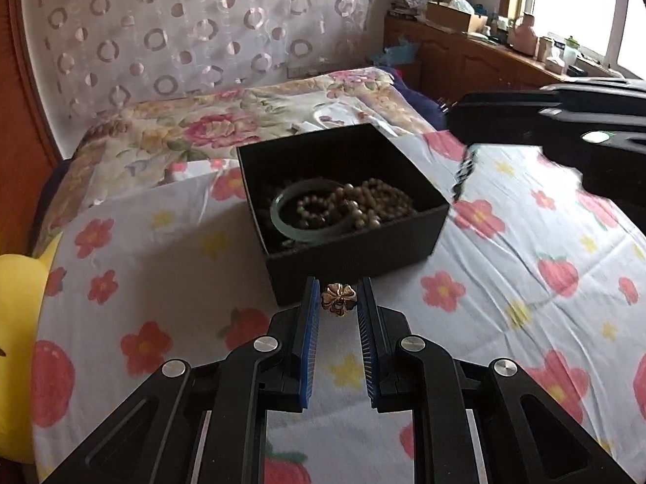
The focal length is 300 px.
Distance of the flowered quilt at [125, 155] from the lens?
about 784 mm
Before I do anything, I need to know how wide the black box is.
about 140 mm
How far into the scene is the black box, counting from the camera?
about 286 mm
